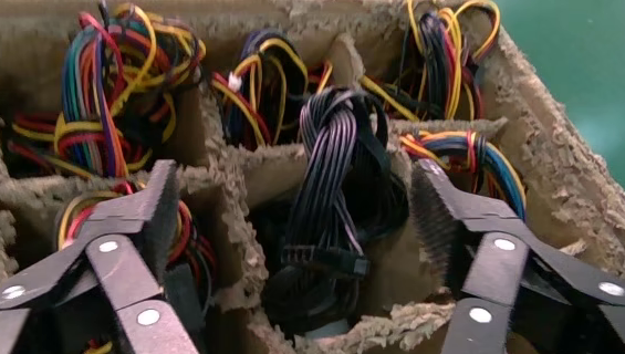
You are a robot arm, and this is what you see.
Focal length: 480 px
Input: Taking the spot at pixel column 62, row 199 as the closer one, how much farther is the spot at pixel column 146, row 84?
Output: 0.031 metres.
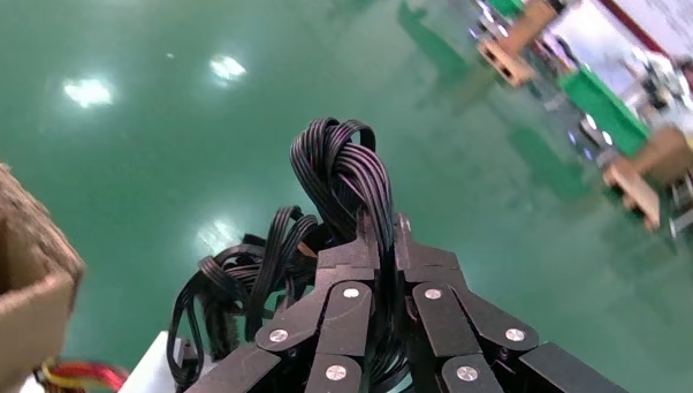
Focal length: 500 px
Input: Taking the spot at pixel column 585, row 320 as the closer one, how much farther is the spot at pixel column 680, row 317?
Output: 1.087 metres.
